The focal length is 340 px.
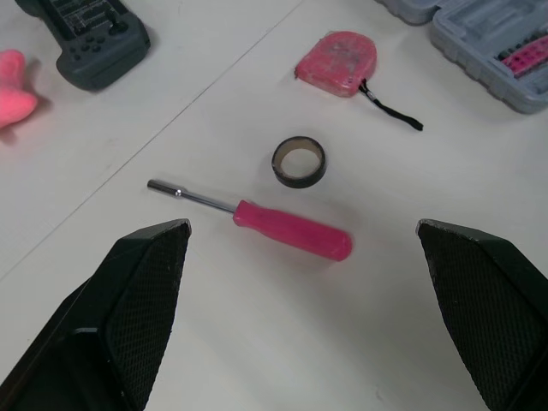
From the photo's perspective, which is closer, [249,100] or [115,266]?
[115,266]

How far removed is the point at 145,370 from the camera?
0.069 meters

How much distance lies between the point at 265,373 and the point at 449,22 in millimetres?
317

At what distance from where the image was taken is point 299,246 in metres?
0.229

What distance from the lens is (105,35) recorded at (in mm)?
330

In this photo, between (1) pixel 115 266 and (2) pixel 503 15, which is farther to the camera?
(2) pixel 503 15

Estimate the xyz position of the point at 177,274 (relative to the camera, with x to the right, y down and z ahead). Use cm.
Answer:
(-2.7, 1.9, 9.0)

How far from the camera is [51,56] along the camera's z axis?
0.379 meters

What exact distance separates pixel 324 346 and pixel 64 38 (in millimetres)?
379

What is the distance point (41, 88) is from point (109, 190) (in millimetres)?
173

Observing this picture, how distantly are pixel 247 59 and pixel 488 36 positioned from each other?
0.210 meters

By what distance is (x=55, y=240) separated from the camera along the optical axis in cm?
28.1

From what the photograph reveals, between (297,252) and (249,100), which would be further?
(249,100)

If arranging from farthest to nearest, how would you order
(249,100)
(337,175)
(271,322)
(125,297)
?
(249,100), (337,175), (271,322), (125,297)

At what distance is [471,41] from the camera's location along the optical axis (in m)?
0.279

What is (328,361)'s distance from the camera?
0.206 meters

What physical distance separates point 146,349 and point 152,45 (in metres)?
0.372

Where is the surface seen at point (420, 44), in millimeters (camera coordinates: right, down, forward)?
(127, -141, 297)

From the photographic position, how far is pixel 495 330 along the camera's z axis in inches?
2.67

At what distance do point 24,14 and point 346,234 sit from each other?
489 millimetres

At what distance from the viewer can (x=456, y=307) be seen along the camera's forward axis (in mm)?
81

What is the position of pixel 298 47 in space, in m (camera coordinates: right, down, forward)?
(0.020, -0.149, 0.322)

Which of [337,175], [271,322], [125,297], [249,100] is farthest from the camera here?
[249,100]
